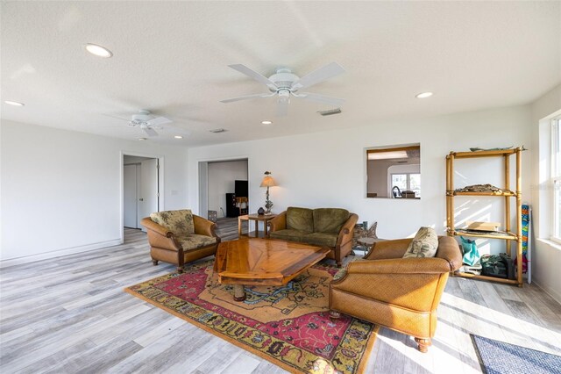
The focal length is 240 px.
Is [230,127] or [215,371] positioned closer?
[215,371]

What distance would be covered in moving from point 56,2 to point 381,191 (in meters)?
9.79

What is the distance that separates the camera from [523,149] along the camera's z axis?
3.05 m

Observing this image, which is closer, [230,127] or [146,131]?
[146,131]

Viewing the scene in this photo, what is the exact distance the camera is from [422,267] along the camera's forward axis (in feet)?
5.78

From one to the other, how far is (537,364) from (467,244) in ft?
6.65

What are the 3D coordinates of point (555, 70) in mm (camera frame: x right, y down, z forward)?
(2683, -1134, 2332)

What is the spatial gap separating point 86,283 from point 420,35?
463 cm

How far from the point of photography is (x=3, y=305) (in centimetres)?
266

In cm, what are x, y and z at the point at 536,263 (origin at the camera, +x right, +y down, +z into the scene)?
(334, 100, 311)

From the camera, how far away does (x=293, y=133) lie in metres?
5.18

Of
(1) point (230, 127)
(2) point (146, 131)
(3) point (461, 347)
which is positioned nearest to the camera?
(3) point (461, 347)

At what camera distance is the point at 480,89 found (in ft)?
9.14

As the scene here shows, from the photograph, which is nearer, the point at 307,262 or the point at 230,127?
the point at 307,262

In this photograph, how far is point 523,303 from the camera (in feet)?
8.61

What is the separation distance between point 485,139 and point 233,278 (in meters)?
4.07

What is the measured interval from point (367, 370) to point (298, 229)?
3031mm

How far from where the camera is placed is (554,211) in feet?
9.68

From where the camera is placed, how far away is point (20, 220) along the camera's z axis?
4148 millimetres

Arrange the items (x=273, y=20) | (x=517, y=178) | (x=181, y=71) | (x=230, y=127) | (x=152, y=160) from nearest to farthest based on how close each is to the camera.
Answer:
(x=273, y=20)
(x=181, y=71)
(x=517, y=178)
(x=230, y=127)
(x=152, y=160)

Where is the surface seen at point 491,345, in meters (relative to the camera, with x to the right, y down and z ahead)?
(1.70, 1.28, 1.93)

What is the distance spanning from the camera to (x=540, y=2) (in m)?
1.46

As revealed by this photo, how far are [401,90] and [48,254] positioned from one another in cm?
638
